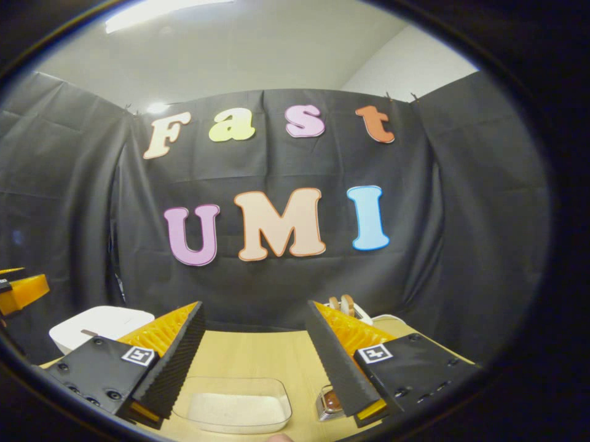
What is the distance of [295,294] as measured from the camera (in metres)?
0.823

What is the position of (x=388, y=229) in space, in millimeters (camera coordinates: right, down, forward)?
(443, 40, 852)

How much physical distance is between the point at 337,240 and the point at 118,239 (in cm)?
104.1

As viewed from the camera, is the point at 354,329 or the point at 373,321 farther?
the point at 373,321

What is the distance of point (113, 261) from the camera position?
25.68 inches

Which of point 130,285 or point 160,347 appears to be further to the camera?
point 130,285

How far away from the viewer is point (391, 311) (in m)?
0.790

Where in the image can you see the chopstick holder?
(326, 403)

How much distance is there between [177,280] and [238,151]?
76.8 centimetres

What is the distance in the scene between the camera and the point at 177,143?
83.7 centimetres

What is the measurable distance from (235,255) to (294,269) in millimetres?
264

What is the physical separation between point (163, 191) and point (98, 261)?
1.812ft

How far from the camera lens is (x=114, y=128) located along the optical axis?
59.8 centimetres

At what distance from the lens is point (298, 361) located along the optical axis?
0.484m

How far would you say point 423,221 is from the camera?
0.838 metres

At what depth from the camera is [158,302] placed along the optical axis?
0.719 metres

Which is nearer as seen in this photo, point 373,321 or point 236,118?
point 373,321

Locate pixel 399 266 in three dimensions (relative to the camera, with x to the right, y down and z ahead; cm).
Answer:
(50.1, 23.3, 81.5)
